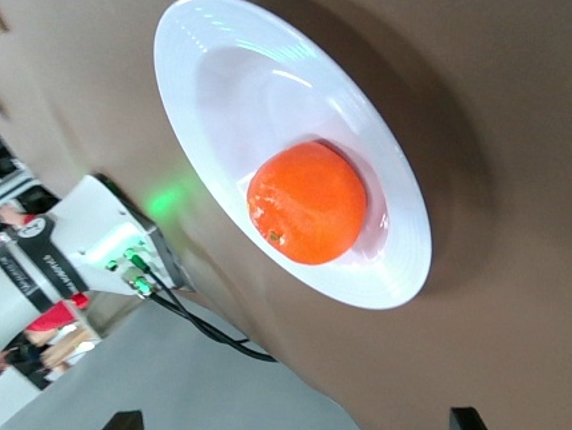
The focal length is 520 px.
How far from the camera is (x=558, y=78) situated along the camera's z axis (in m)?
0.184

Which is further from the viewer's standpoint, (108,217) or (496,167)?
(108,217)

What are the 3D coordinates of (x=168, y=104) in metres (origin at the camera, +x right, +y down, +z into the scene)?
(-0.080, -0.076, 0.367)

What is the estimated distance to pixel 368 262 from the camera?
12.62 inches

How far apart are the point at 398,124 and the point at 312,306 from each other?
0.939 ft

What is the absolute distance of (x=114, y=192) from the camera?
2.598 ft

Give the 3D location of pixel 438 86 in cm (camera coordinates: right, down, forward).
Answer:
(6.9, -5.8, 22.9)

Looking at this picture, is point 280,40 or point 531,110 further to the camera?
point 280,40

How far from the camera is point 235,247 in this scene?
1.877ft

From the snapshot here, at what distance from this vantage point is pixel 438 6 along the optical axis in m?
0.204

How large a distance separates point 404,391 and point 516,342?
202mm

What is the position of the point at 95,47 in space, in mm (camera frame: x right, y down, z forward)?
(-177, -156, 500)

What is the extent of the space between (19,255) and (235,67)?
54.1cm

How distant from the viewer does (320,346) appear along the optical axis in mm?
573

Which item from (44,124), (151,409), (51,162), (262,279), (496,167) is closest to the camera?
(496,167)

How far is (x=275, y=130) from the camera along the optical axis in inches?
13.56

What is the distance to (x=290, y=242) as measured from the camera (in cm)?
31.0

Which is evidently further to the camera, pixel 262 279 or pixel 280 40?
pixel 262 279

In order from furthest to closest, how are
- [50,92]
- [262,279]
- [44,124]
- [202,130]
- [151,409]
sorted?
[151,409]
[44,124]
[50,92]
[262,279]
[202,130]

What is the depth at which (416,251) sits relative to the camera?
0.268 m

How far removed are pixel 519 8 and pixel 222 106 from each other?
21.2cm

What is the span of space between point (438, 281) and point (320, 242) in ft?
0.277

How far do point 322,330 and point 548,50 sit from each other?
40.5cm
